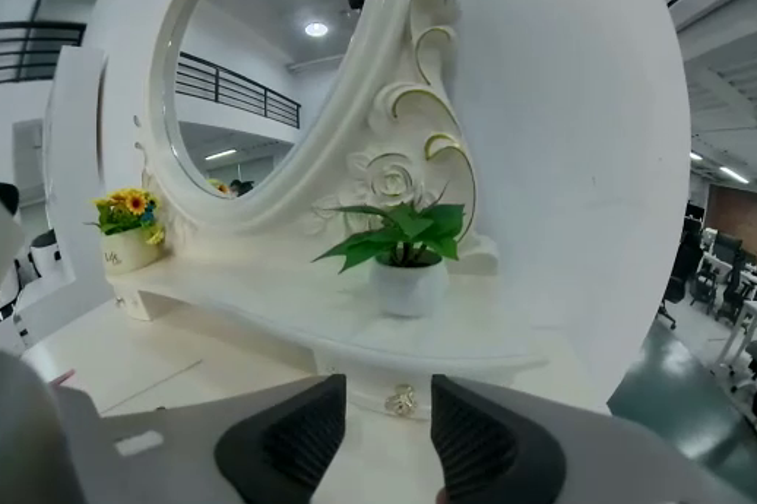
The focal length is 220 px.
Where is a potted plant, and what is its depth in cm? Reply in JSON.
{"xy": [411, 240], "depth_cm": 12.9}
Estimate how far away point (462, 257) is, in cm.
23.4
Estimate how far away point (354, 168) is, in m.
0.225
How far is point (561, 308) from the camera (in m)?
0.241
